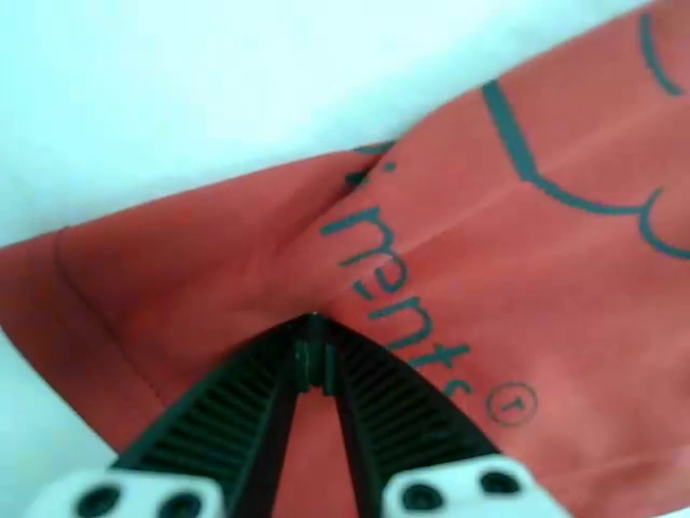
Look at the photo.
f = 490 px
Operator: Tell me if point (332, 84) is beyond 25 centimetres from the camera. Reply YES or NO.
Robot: NO
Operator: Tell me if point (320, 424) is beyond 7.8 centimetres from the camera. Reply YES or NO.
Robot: YES
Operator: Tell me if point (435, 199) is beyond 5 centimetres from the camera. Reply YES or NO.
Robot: YES
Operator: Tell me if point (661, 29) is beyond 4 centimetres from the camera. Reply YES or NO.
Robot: YES
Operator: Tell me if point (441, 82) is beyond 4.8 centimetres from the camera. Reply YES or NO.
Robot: YES
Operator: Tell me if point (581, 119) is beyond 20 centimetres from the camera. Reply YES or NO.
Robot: NO
